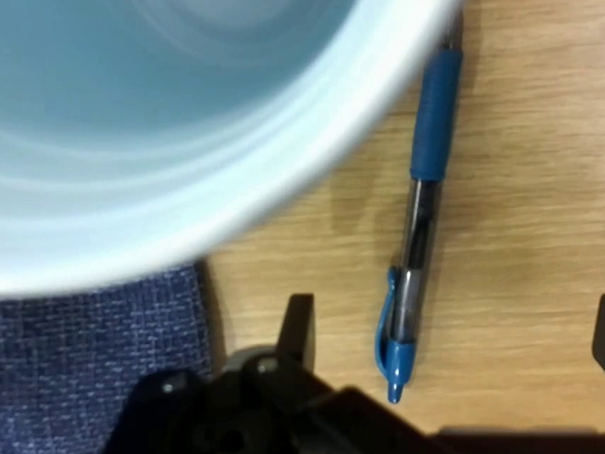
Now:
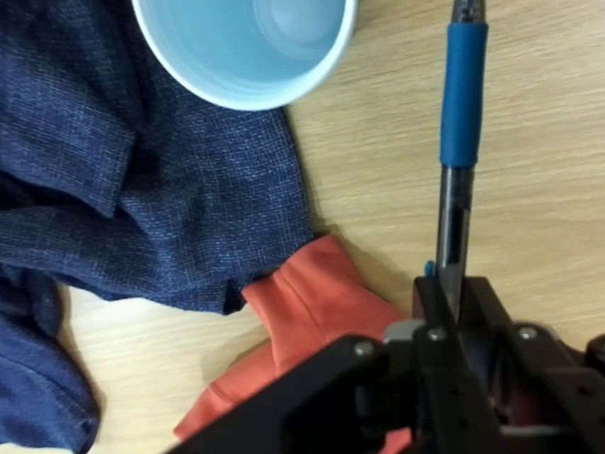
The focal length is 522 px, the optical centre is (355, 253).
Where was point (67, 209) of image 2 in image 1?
out of view
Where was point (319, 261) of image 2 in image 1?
out of view
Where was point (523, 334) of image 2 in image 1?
on the gripper
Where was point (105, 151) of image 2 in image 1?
out of view
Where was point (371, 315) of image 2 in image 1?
out of view
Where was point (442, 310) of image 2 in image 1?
on the gripper
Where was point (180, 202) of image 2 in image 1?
out of view
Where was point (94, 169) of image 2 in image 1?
out of view
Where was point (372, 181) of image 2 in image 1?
[341, 315]
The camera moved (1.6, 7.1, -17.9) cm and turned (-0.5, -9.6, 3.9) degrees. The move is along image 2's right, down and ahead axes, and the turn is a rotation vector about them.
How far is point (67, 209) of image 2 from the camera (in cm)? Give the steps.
In image 1: out of view, so can't triangulate
Estimated depth ≈ 37.6 cm
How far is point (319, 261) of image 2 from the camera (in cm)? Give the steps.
In image 1: out of view, so can't triangulate
Estimated depth ≈ 37.7 cm
